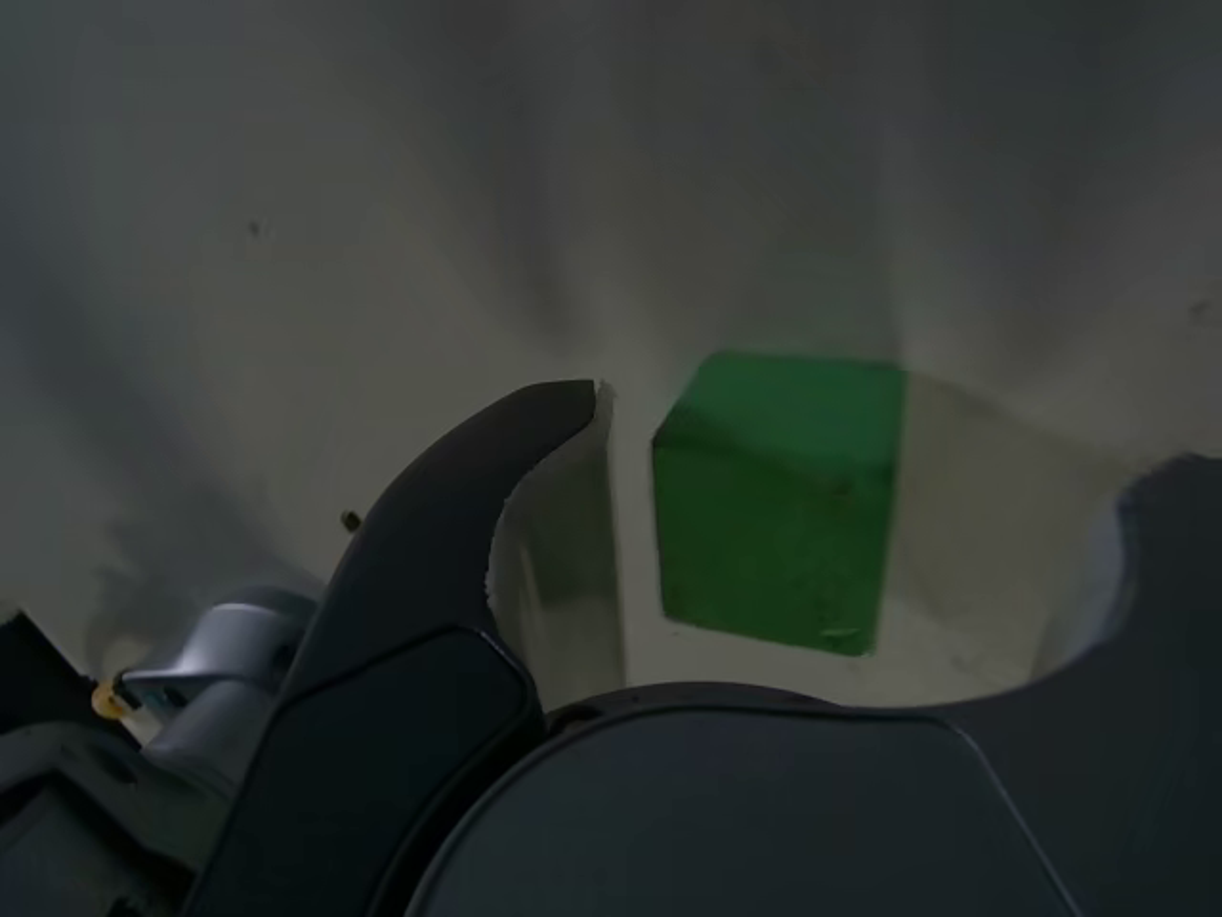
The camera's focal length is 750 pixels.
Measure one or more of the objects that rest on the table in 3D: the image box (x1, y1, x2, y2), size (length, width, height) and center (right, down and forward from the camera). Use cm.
green cube: [653, 353, 905, 655]; [4.0, 3.9, 4.1]; [3.4, 0.6, 14.6] cm

